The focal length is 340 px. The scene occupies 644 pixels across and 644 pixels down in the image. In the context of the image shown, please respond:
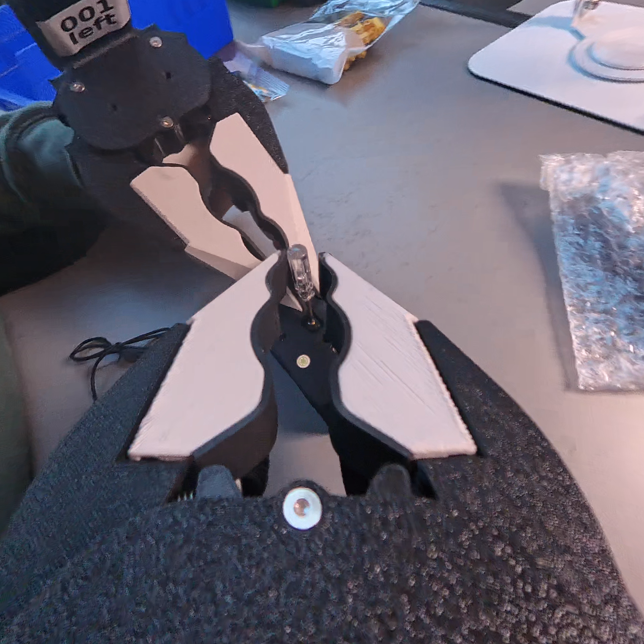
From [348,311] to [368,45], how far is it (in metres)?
0.391

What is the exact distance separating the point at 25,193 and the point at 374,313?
0.921ft

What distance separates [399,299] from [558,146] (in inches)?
7.23

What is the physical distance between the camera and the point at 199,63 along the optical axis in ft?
0.508

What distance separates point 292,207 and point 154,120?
7.7cm

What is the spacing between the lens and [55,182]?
0.224 meters

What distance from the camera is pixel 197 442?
0.066 meters

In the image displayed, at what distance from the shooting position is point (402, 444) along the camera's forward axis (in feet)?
0.224

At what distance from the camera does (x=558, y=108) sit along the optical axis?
0.278 m

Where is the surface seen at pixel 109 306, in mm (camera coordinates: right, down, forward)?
(-165, -14, 256)

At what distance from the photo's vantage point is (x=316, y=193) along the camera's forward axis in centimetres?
27.7

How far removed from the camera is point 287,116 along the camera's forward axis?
337 mm

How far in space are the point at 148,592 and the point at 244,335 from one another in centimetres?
5.4

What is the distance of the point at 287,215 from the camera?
163 mm

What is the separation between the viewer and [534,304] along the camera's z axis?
206 mm

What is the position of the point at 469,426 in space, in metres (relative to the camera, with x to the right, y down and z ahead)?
(0.029, 0.020, 0.072)

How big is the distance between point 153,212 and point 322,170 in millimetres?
179

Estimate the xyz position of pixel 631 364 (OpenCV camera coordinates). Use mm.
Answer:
(150, 19, 177)
